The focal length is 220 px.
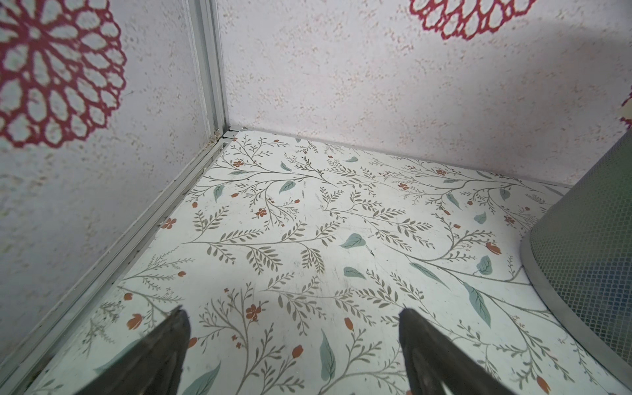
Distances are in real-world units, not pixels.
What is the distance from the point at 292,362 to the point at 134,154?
30.0 centimetres

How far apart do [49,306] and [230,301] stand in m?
0.189

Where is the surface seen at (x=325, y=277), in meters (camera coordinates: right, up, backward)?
(0.028, -0.078, -0.225)

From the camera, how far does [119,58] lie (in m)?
0.254

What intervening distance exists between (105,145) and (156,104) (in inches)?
3.77

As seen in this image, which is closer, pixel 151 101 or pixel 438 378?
pixel 438 378

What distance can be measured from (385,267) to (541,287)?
159 mm

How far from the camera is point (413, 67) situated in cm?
36.2

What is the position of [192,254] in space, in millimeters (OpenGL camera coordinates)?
(-110, -57, -232)

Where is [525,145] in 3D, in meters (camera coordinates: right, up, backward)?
(0.417, 0.086, -0.404)

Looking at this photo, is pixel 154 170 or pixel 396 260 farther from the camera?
pixel 154 170

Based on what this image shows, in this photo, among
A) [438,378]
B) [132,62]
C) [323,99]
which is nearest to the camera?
[438,378]

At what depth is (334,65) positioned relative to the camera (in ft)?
1.250

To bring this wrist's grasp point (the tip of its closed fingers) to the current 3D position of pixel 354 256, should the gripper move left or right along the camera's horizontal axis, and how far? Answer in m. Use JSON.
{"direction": "right", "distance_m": 0.064}

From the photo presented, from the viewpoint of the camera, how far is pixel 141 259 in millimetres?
223

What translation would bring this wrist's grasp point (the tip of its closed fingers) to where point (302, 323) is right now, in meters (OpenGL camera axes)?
(0.005, -0.053, -0.099)

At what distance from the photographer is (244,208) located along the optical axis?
0.930 ft

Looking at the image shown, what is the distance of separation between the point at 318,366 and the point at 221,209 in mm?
189

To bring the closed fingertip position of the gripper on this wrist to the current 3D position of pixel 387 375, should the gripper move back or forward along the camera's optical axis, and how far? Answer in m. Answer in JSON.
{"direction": "forward", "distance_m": 0.077}

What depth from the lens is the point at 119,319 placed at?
0.601ft

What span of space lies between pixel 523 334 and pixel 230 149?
41.3 cm

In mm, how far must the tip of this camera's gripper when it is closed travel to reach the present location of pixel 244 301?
124

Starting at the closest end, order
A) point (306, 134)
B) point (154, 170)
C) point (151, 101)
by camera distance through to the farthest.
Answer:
point (151, 101), point (154, 170), point (306, 134)

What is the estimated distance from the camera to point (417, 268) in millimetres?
242

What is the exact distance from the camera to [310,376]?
0.167 meters

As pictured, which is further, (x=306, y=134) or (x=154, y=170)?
(x=306, y=134)

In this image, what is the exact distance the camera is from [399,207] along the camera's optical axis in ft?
1.013
